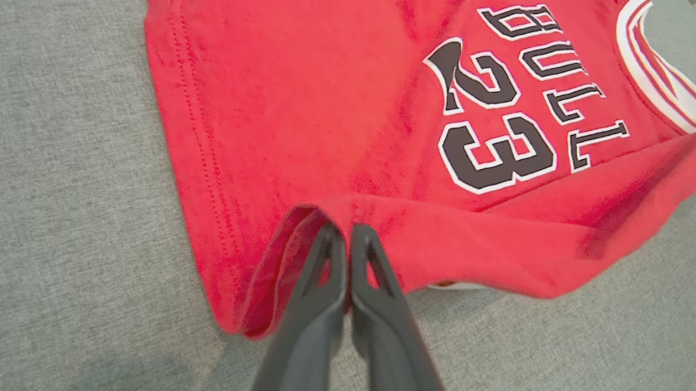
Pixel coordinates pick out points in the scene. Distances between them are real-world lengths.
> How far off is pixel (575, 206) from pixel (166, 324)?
0.209 meters
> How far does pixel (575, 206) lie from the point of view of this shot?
0.222 meters
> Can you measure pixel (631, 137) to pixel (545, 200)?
0.104 meters
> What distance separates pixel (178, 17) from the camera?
0.168 meters
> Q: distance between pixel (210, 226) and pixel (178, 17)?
0.090 meters
